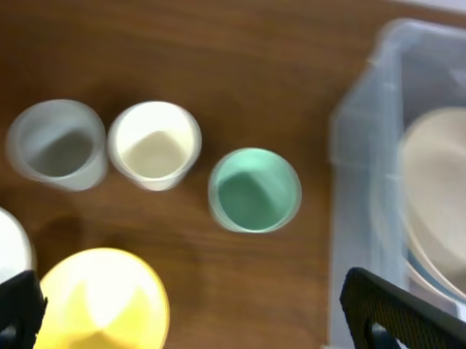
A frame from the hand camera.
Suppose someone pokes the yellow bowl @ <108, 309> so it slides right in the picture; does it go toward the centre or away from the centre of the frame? Toward the centre
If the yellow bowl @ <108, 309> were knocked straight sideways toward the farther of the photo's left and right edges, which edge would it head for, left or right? Right
